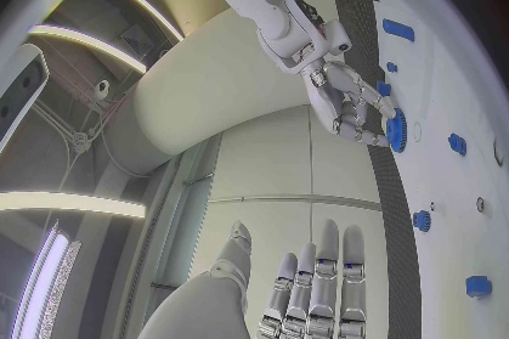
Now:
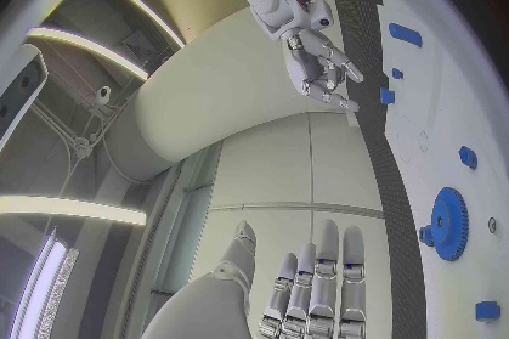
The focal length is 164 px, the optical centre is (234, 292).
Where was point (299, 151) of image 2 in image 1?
[298, 143]
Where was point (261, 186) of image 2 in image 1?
[261, 178]
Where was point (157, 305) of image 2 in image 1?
[157, 300]
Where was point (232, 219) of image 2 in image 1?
[232, 211]
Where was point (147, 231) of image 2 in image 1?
[147, 224]
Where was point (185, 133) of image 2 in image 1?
[184, 126]
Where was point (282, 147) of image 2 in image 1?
[281, 140]
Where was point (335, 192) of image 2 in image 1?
[335, 184]
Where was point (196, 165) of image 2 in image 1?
[195, 158]
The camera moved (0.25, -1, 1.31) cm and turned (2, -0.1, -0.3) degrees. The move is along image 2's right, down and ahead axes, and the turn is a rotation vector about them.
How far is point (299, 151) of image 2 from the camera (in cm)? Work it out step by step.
Match in image 1: (298, 143)
Lens distortion: too large to triangulate
Depth ≈ 114.2 cm
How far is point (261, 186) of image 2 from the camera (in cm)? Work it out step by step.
Match in image 1: (261, 178)
Lens distortion: too large to triangulate
Depth ≈ 121.9 cm
